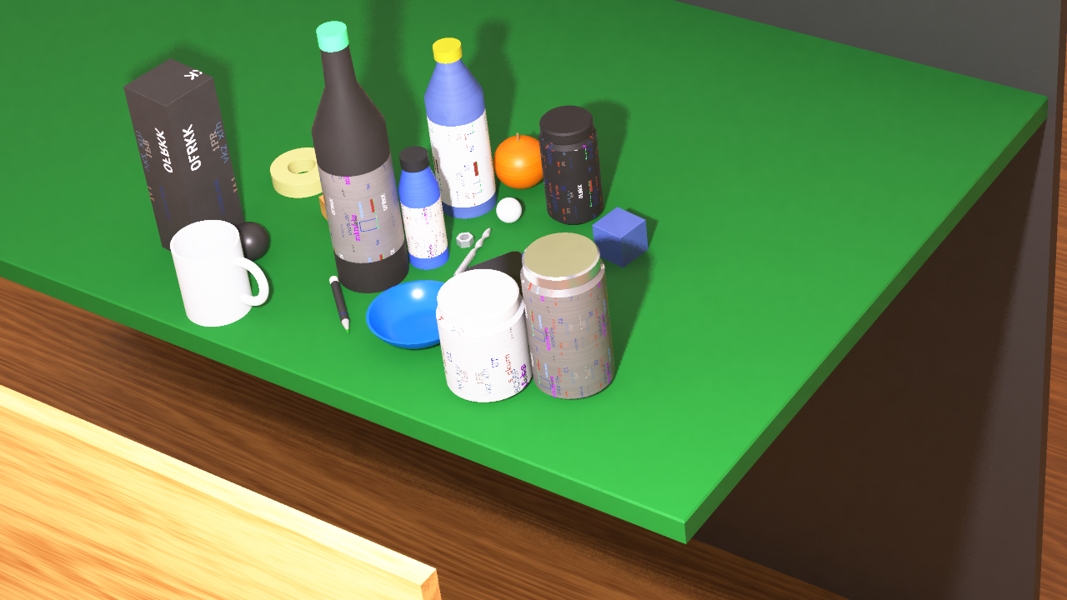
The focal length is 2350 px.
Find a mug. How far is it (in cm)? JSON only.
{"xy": [215, 273], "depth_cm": 241.2}
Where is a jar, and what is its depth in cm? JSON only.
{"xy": [483, 336], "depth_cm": 225.3}
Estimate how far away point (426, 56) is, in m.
2.833
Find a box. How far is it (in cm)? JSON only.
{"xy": [182, 148], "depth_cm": 244.7}
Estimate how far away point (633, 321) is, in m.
2.391
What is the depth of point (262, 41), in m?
2.898
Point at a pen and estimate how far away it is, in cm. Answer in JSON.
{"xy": [339, 302], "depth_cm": 244.8}
